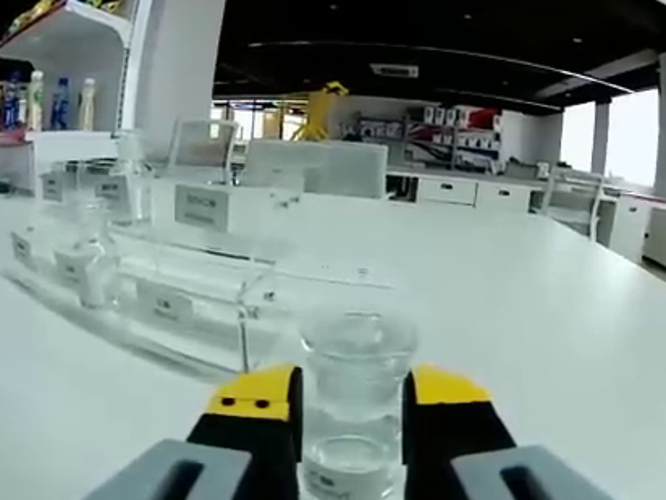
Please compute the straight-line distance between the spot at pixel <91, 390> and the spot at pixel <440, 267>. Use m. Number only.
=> 0.414
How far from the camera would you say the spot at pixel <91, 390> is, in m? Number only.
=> 0.164
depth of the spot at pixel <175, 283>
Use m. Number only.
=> 0.220
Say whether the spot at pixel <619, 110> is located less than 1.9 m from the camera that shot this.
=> No.
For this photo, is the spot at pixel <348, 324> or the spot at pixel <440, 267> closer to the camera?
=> spot at pixel <348, 324>
